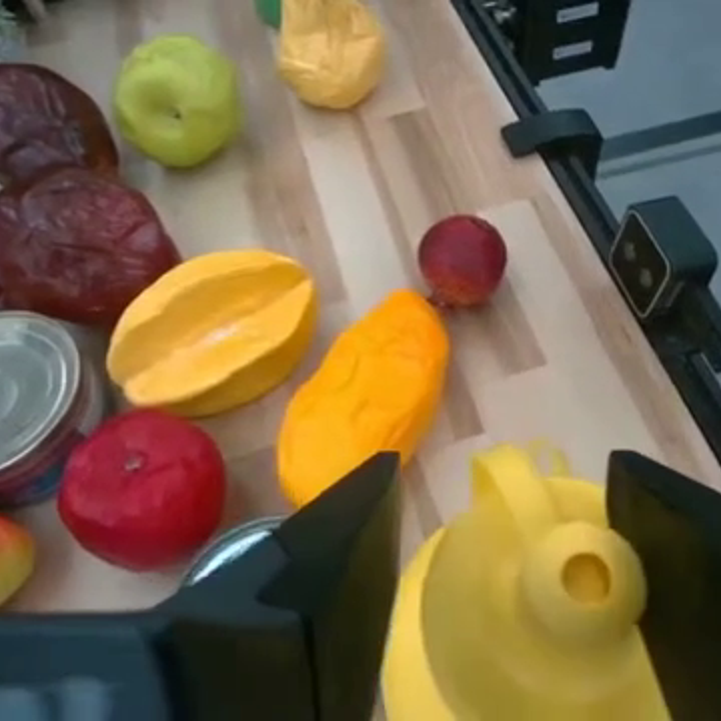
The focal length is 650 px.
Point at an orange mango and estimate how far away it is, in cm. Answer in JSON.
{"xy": [363, 395], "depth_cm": 27.9}
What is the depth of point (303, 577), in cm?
6.4
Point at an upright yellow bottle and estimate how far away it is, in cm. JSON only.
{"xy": [533, 611], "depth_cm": 9.4}
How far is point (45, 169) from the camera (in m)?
0.320
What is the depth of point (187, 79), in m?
0.369
